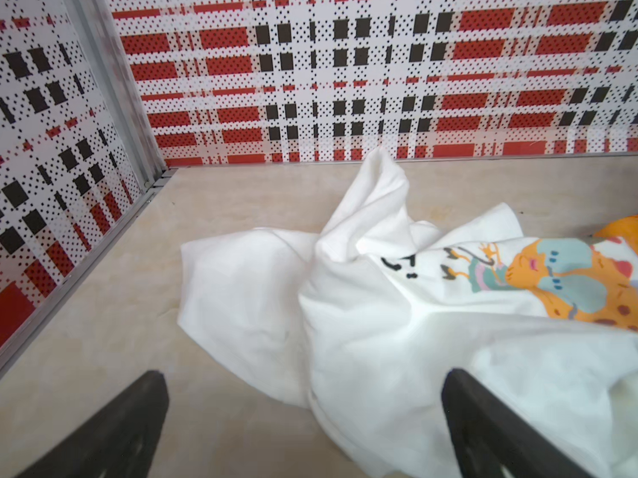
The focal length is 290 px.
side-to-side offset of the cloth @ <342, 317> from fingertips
2.2 centimetres right
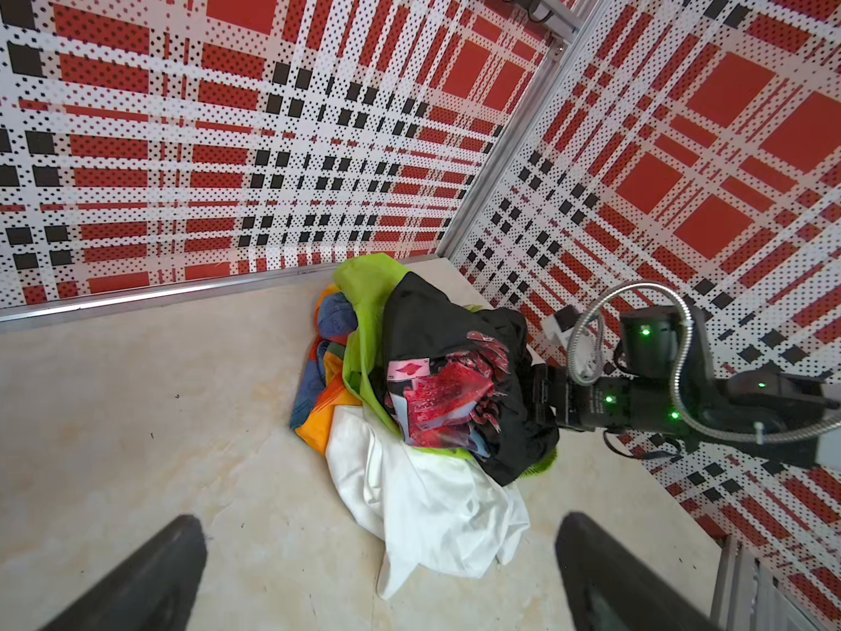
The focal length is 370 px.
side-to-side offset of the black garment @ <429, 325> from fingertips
6.1 centimetres right
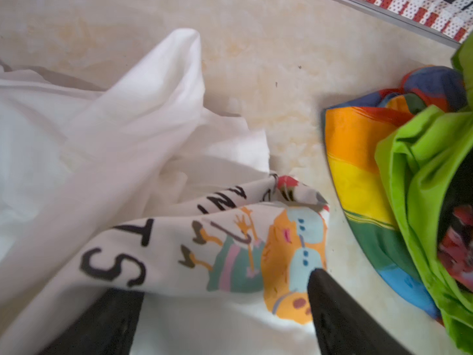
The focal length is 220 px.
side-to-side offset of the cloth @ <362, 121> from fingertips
16.1 centimetres right
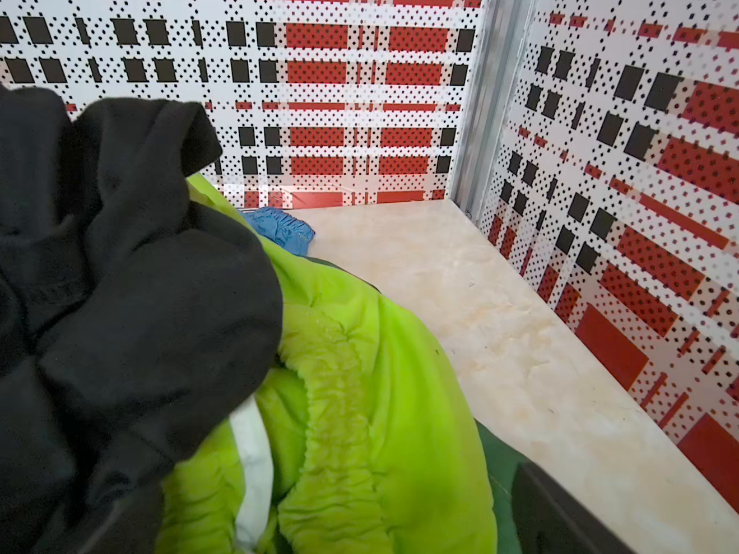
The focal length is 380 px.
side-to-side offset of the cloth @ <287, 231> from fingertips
4.9 centimetres left
